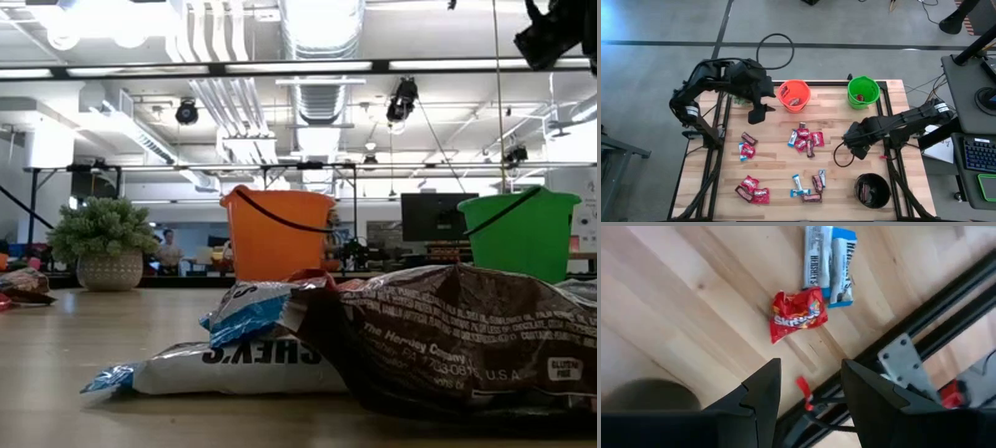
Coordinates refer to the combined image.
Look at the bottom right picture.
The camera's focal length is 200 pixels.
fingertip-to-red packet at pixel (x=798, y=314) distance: 121 mm
